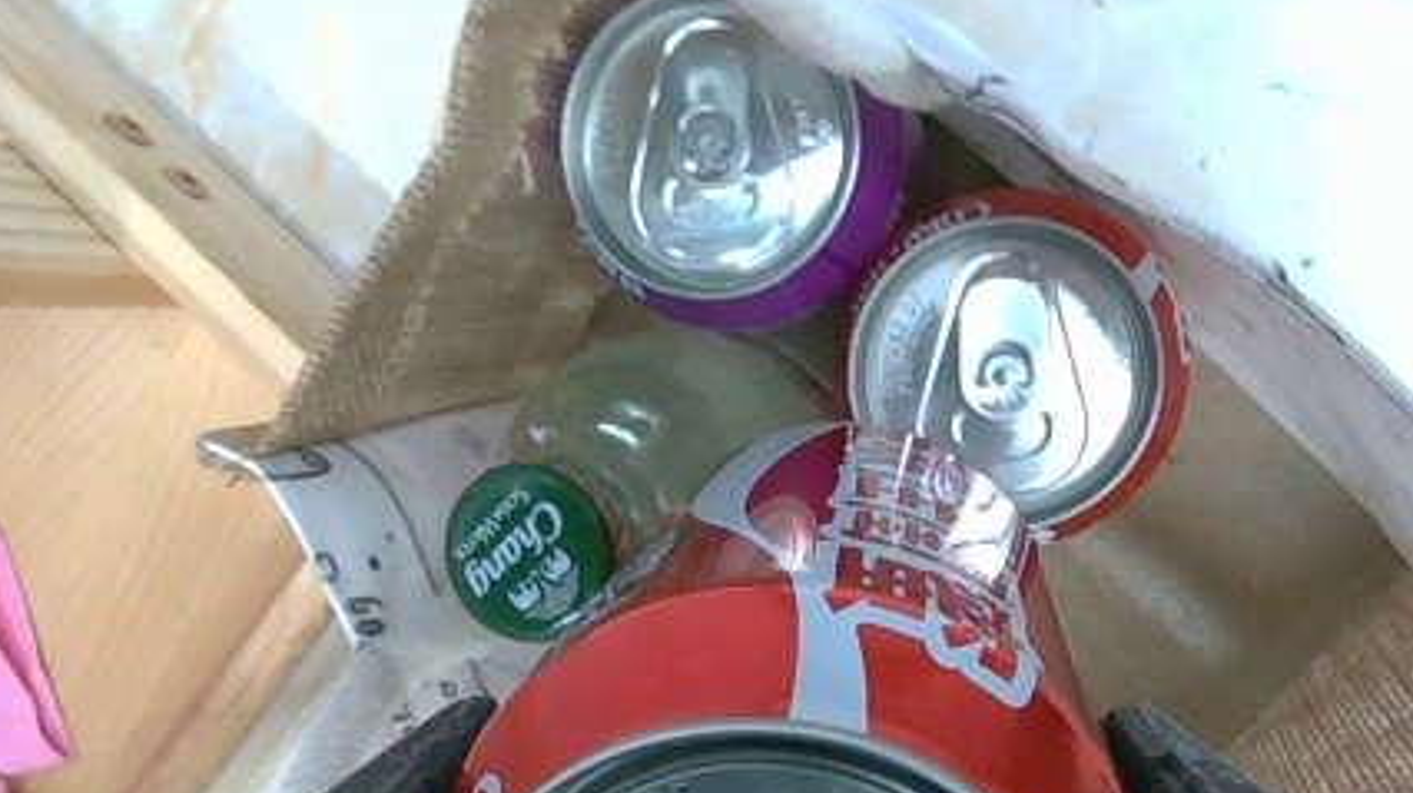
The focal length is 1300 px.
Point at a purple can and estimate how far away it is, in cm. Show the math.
Pixel: (731, 174)
Endpoints: (573, 77), (865, 267)
Apparent size = √((865 - 573)² + (267 - 77)²) = 348 px
Actual size ≈ 6.1 cm
Depth = focal length · actual size / apparent size = 1300 · 6.1 / 348 = 22.8 cm
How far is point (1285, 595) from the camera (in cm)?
32.9
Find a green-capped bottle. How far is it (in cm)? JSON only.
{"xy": [615, 446], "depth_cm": 21.7}
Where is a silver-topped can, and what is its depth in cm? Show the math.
Pixel: (1019, 336)
Endpoints: (884, 252), (1173, 439)
Apparent size = √((1173 - 884)² + (439 - 252)²) = 344 px
Actual size ≈ 6.1 cm
Depth = focal length · actual size / apparent size = 1300 · 6.1 / 344 = 23.1 cm
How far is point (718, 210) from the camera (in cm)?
22.8
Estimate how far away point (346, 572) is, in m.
0.216
